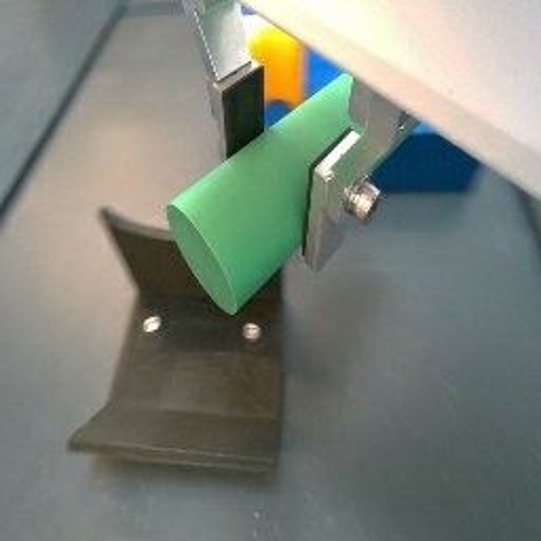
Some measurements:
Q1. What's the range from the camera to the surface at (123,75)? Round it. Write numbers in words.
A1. Seventeen inches

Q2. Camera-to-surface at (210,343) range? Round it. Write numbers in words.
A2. Ten inches

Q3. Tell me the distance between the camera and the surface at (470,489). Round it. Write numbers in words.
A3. Eight inches

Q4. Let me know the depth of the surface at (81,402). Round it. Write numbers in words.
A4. Nine inches

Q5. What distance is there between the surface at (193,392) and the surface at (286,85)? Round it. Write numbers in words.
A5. Eight inches

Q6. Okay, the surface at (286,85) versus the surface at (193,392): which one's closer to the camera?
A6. The surface at (193,392)

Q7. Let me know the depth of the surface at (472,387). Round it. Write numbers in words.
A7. Nine inches

